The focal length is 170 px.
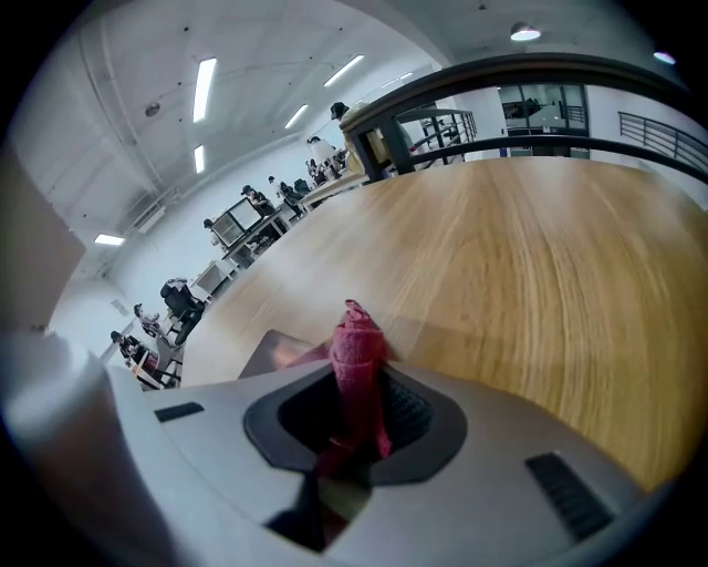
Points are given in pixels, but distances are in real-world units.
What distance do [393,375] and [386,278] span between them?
108 mm

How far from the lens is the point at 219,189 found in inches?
135.52

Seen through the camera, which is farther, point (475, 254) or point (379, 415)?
point (475, 254)

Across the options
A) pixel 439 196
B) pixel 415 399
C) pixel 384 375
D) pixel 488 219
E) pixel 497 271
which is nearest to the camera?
pixel 415 399

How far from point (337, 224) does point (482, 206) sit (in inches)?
11.65

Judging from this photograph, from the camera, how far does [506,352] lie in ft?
0.25

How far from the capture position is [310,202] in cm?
148.9

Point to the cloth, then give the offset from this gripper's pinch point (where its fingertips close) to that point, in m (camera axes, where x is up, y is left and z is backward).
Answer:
(357, 346), offset (0.017, -0.006, 0.025)

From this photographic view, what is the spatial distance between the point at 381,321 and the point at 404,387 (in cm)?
7.0

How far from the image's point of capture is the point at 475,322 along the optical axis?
101mm

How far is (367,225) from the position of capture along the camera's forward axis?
29.9 centimetres

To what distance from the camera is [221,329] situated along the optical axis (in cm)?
28.2

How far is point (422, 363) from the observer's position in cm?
10.0

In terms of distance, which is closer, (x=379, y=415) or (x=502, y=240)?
(x=379, y=415)

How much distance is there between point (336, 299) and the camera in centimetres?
18.6

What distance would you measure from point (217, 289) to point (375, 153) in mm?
4754

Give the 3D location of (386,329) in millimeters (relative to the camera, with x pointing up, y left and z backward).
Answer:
(-43, -22, -131)

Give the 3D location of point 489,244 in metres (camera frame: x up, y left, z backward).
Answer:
(0.032, -0.130, -0.141)
